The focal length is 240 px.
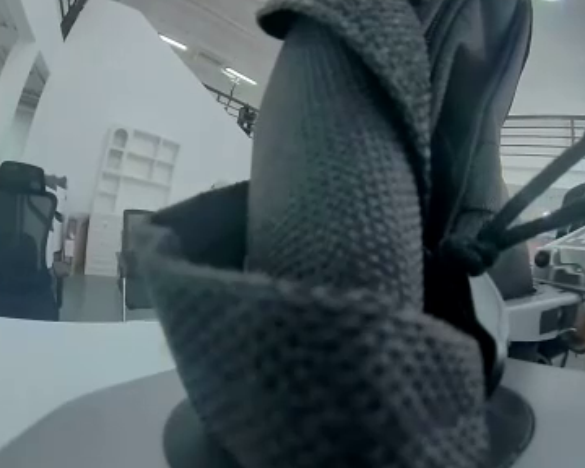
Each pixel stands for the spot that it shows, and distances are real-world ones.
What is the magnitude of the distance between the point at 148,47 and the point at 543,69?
761.4cm

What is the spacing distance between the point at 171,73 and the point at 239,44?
15.285ft

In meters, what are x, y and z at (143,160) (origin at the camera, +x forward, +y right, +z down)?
(3.244, -2.136, -1.010)

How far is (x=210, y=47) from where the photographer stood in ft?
21.771

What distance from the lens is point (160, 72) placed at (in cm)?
311.2

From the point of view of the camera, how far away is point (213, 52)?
6.868 metres

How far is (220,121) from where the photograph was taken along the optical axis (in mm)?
3918

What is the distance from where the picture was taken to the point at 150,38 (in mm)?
2866

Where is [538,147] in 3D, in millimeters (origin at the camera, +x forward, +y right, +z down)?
(2948, 4444, -1597)

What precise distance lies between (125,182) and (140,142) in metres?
0.595

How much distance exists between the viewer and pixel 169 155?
3466 mm

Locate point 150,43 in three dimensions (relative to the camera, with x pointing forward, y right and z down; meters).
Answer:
(2.891, -2.224, -2.733)

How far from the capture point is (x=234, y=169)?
166.72 inches

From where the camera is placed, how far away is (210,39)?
6.294 meters

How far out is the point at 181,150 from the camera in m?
3.563
